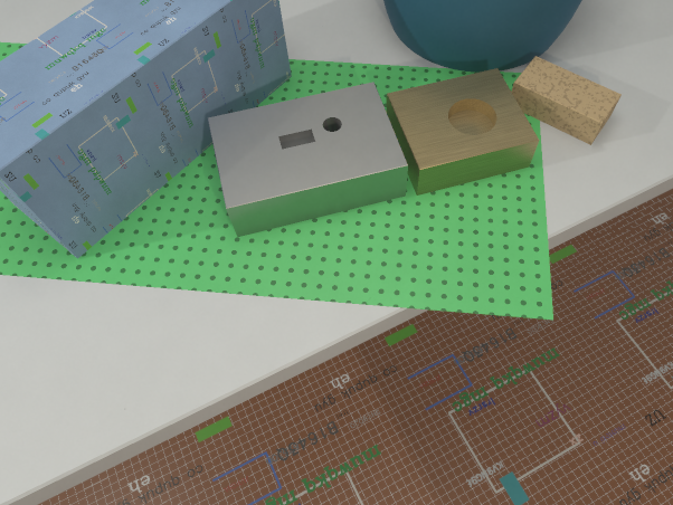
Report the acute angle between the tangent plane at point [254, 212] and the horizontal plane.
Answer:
90°.
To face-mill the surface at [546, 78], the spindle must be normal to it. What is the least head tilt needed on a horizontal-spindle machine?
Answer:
90°.
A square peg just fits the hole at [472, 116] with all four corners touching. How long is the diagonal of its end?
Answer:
1.6 in.
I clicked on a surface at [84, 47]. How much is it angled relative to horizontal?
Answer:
0°.
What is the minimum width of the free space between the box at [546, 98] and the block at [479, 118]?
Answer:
0.4 in.
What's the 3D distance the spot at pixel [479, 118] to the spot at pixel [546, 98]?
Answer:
2.5 in.
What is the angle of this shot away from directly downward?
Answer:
30°.
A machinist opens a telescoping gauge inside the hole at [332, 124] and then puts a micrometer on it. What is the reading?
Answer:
0.6 in.
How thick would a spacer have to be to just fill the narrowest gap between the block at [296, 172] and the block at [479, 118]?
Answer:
0.3 in.
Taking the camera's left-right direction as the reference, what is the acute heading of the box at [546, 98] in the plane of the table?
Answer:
37°.
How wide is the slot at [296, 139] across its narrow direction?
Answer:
0.5 in.
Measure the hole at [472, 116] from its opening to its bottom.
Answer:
0.5 in.
